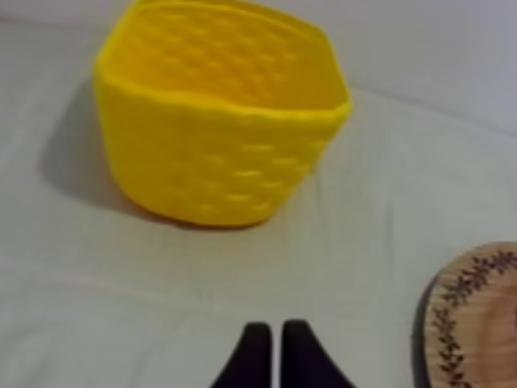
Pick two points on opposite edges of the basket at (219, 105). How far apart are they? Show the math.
Actual size: about 17.9 cm
Edges: (92, 79), (330, 142)
Size in the image = sqrt((330 - 92)^2 + (142 - 79)^2) = 246 px
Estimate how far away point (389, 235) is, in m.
0.479
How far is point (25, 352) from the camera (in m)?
0.309
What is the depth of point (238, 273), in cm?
40.5
